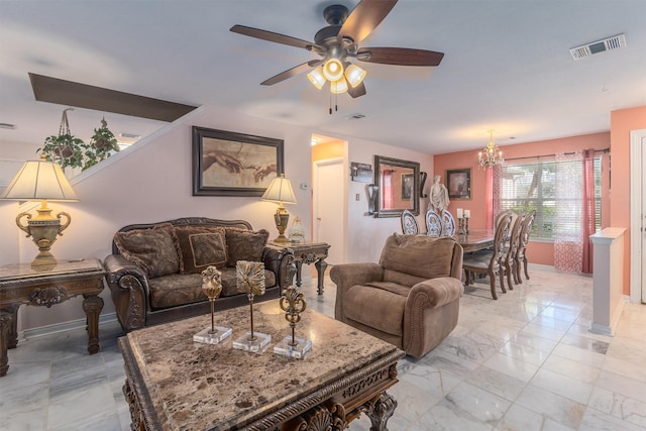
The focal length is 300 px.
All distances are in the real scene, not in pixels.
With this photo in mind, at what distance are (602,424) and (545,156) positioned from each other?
5.07 metres

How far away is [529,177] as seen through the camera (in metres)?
5.67

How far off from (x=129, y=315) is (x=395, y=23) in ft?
9.28

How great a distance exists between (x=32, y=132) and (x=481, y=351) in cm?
668

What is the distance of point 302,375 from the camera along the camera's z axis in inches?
44.2

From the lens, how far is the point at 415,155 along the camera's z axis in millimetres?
6641

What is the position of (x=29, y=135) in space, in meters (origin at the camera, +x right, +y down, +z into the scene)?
(-4.78, -1.30, 4.91)

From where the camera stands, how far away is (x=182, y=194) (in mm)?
3455

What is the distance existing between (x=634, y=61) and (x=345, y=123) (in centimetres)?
293

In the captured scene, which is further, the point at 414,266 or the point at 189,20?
the point at 414,266

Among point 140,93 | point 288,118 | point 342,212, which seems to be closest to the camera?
point 140,93

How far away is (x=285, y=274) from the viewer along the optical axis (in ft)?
10.5

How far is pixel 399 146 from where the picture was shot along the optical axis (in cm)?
617

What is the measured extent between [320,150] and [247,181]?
2.34 metres

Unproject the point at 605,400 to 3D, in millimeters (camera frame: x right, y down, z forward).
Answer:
(1688, 1105, 1799)

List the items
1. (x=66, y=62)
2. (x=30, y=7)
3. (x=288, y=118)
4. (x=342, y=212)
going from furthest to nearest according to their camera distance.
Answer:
(x=342, y=212) → (x=288, y=118) → (x=66, y=62) → (x=30, y=7)

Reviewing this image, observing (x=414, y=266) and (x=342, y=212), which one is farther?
(x=342, y=212)

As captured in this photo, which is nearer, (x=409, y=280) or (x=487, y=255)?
(x=409, y=280)

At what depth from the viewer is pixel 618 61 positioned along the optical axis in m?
2.42

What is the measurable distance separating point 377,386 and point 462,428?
68 centimetres

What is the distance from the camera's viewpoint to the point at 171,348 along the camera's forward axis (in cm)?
134

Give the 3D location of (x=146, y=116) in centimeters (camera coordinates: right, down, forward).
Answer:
(-203, -114, 347)

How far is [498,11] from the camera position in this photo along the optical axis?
181 centimetres
